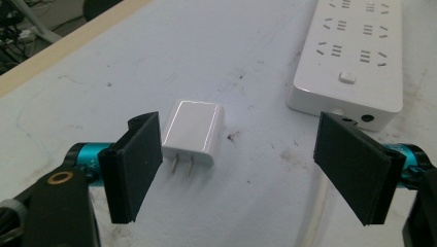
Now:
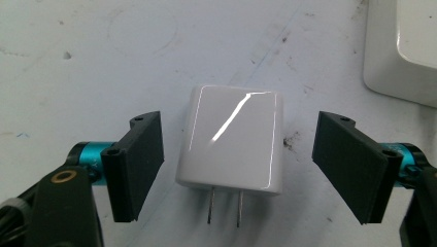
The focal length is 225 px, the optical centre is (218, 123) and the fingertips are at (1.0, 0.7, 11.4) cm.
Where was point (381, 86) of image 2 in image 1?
[295, 105]
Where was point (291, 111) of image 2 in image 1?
[237, 119]
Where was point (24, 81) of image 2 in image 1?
[83, 98]
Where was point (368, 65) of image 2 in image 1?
[289, 93]
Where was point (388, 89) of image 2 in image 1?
[301, 107]
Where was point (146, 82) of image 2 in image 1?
[152, 101]
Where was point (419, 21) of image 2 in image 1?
[312, 66]
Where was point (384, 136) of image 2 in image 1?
[295, 136]
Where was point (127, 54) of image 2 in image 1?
[143, 84]
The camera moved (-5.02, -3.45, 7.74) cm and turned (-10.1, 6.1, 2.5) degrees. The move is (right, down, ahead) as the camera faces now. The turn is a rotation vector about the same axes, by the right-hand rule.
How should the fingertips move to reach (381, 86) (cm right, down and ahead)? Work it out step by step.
Same point in image 1: (295, 105)
Lens distortion: small
Without the rotation = (295, 105) rotated by (10.1, -6.1, -2.5) degrees = (269, 62)
Parallax in x = 269 - 381 = -112 px
Pixels from centre = 269 - 218 = 51 px
Depth = (focal length × move right - pixels from centre × move ahead) / parallax = (225 × (-5.02) - 51 × 7.74) / (-112) = (-1129.5 - 394.74) / (-112) = -1524.24 / (-112) = 13.6 cm
Right of the camera ≈ 10.0 cm
Down from the camera ≈ -2.2 cm
From the fingertips = (right, down, depth) - fingertips = (10.0, -2.2, 13.6) - (1.0, 0.7, 11.4) = (9.0, -2.9, 2.2) cm
Between the fingers? no
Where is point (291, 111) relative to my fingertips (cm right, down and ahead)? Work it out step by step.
Same point in image 1: (237, 119)
Lens distortion: small
Without the rotation = (237, 119) rotated by (10.1, -6.1, -2.5) degrees = (212, 79)
Parallax in x = 212 - 291 = -79 px
Pixels from centre = 212 - 218 = -6 px
Depth = (focal length × move right - pixels from centre × move ahead) / parallax = (225 × (-5.02) - (-6) × 7.74) / (-79) = (-1129.5 - (-46.44)) / (-79) = -1083.06 / (-79) = 13.7 cm
Right of the camera = (x - centre x) × depth / focal length = (291 - 218) × 13.7 / 225 = 4.4 cm
Down from the camera = (y - centre y) × depth / focal length = (111 - 123) × 13.7 / 225 = -0.7 cm
From the fingertips = (right, down, depth) - fingertips = (4.4, -0.7, 13.7) - (1.0, 0.7, 11.4) = (3.4, -1.4, 2.3) cm
Between the fingers? no
